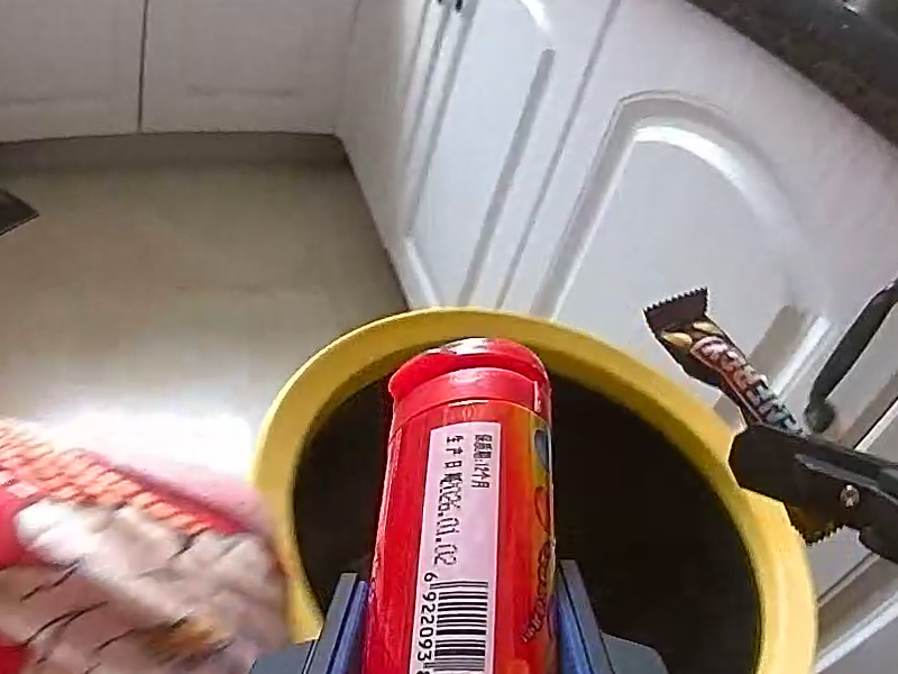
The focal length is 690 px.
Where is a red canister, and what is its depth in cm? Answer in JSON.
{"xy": [458, 604], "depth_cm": 9.7}
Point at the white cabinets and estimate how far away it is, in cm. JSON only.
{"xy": [630, 211], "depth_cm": 53.1}
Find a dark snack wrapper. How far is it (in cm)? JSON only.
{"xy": [731, 374], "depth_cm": 18.4}
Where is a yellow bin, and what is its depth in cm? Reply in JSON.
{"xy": [770, 571], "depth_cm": 32.2}
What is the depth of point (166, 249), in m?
1.159
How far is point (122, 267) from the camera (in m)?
1.102
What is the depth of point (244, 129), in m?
1.308
